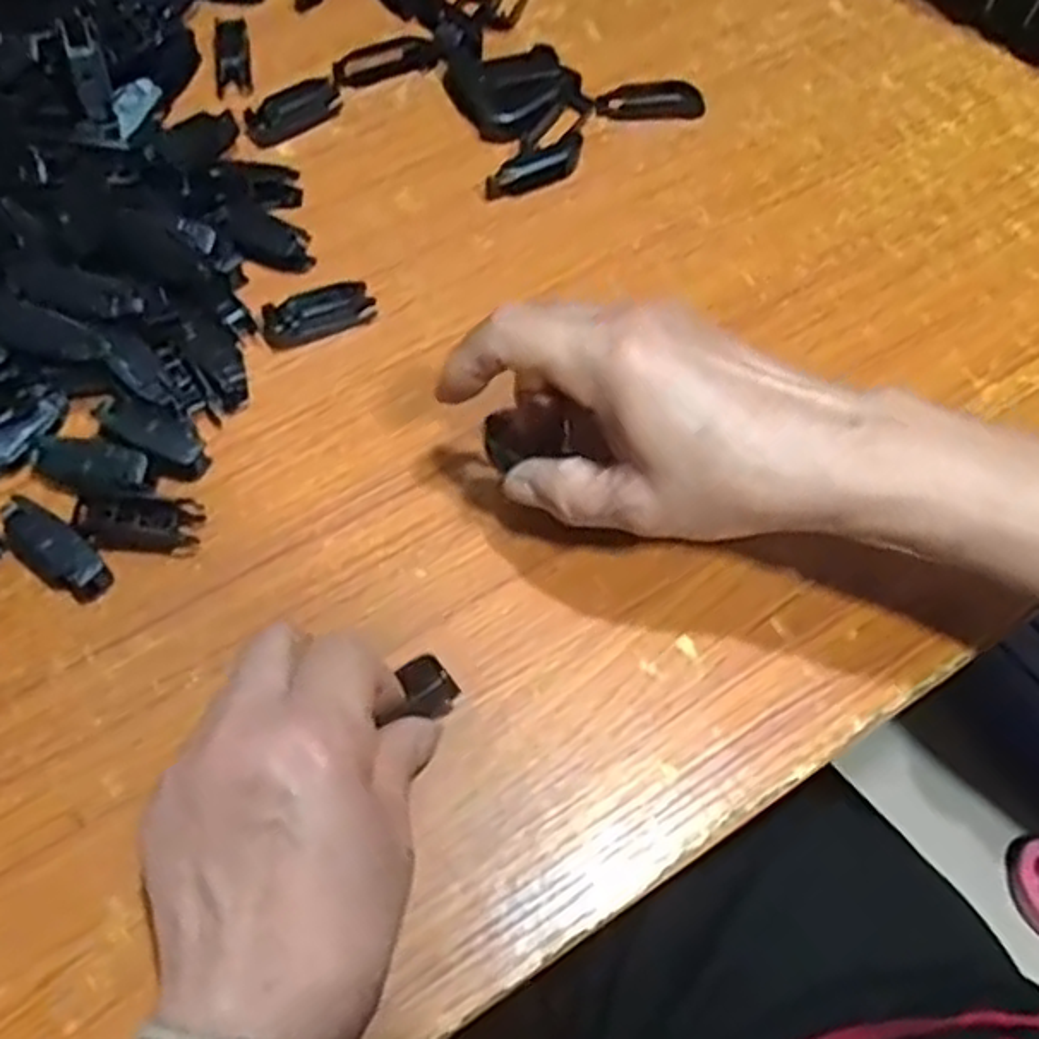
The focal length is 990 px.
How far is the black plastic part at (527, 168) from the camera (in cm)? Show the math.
Opposite edges: (484, 190), (582, 148)
True size ≈ 5.3 cm
Apparent size = √((582 - 484)² + (190 - 148)²) = 107 px
Distance from the camera = focal length · true size / apparent size = 990 · 5.3 / 107 = 49.0 cm
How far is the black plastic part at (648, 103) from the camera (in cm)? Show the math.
Opposite edges: (592, 101), (704, 99)
True size ≈ 5.9 cm
Apparent size = √((704 - 592)² + (101 - 99)²) = 112 px
Distance from the camera = focal length · true size / apparent size = 990 · 5.9 / 112 = 52.2 cm
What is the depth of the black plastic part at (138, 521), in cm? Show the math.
Opposite edges: (73, 513), (204, 523)
True size ≈ 5.2 cm
Apparent size = √((204 - 73)² + (523 - 513)²) = 131 px
Distance from the camera = focal length · true size / apparent size = 990 · 5.2 / 131 = 39.3 cm
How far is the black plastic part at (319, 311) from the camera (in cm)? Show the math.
Opposite edges: (262, 335), (375, 297)
True size ≈ 5.3 cm
Apparent size = √((375 - 262)² + (335 - 297)²) = 119 px
Distance from the camera = focal length · true size / apparent size = 990 · 5.3 / 119 = 44.1 cm
